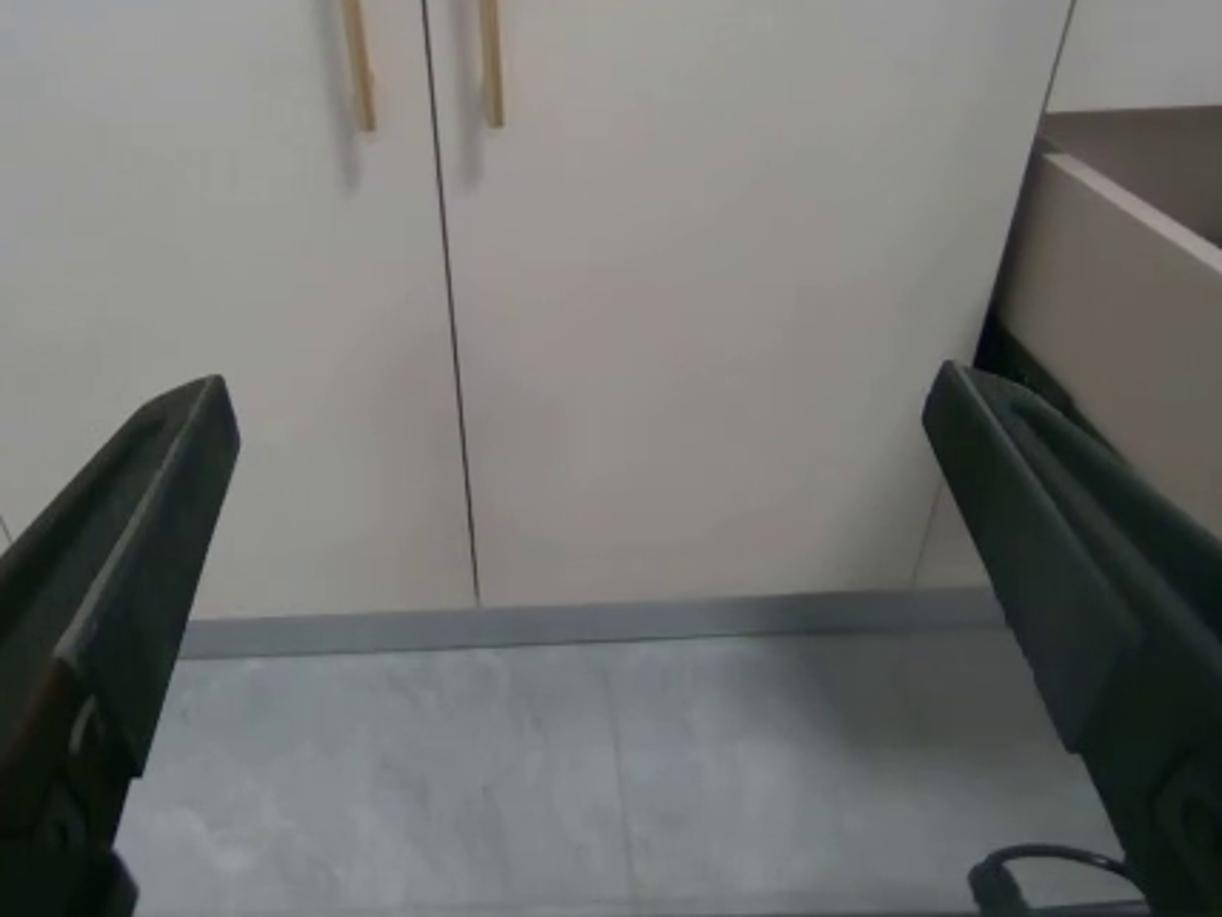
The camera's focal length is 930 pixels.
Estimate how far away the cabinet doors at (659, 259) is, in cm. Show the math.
True size ~ 39.6 cm
Edge pixels: (452, 259), (992, 259)
Size in the image = 992 - 452 = 540 px
Depth = focal length * true size / size in the image = 930 * 39.6 / 540 = 68.2 cm
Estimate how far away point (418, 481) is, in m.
0.784
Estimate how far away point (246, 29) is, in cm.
56.9
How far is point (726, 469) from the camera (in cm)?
78.5
